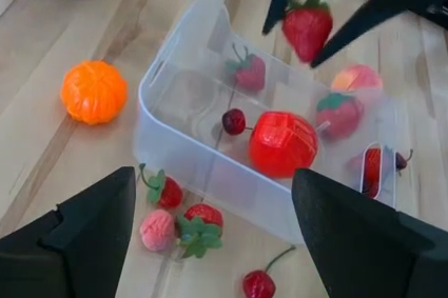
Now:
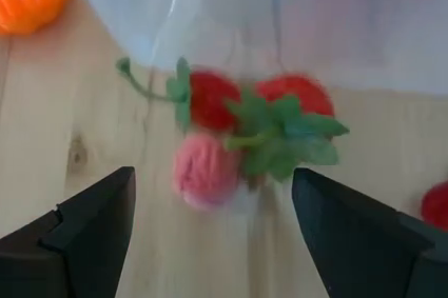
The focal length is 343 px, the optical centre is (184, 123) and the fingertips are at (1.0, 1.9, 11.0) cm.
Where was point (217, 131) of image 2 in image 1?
[171, 210]
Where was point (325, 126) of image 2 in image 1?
[217, 232]
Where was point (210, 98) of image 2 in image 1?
[169, 192]
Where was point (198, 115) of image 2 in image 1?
[163, 199]
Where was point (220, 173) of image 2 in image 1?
[166, 230]
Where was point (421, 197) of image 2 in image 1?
[245, 274]
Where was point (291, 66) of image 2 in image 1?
[209, 192]
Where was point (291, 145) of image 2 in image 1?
[202, 238]
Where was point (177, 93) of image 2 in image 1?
[154, 184]
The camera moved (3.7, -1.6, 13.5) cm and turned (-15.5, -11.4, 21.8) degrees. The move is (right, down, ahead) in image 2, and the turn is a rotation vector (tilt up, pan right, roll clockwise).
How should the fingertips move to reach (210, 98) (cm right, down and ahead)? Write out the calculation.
Match in image 1: (169, 192)
Lens distortion: small
With the camera's turn undone = (169, 192) rotated by (15.5, 11.4, -21.8) degrees = (245, 88)
Disparity in x = 245 - 210 = 35 px
Pixels from centre = 245 - 184 = 61 px
Depth = (focal length * move right - pixels from centre * move ahead) / disparity = (343 * 3.7 - 61 * 13.5) / 35 = (1269.1 - 823.5) / 35 = 445.6 / 35 = 12.7 cm
Right of the camera = (x - centre x) * depth / focal length = (210 - 184) * 12.7 / 343 = 1.0 cm
Down from the camera = (y - centre y) * depth / focal length = (98 - 123) * 12.7 / 343 = -0.9 cm
Offset = (right, down, depth) - fingertips = (1.0, -0.9, 12.7) - (1.0, 1.9, 11.0) = (0.0, -2.8, 1.7) cm
Would the fingertips close on that exact spot? no
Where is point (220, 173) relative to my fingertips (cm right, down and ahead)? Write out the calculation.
Match in image 1: (166, 230)
Lens distortion: small
With the camera's turn undone = (166, 230) rotated by (15.5, 11.4, -21.8) degrees = (256, 123)
Disparity in y = 123 - 173 = -50 px
Pixels from centre = 123 - 123 = 0 px
Depth = (focal length * move down - pixels from centre * move ahead) / disparity = (343 * (-1.6) - 0 * 13.5) / (-50) = (-548.8 - 0) / (-50) = -548.8 / (-50) = 11.0 cm
Right of the camera = (x - centre x) * depth / focal length = (220 - 184) * 11.0 / 343 = 1.2 cm
Down from the camera = (y - centre y) * depth / focal length = (173 - 123) * 11.0 / 343 = 1.6 cm
Offset = (right, down, depth) - fingertips = (1.2, 1.6, 11.0) - (1.0, 1.9, 11.0) = (0.2, -0.3, 0.0) cm
Would the fingertips close on that exact spot? yes
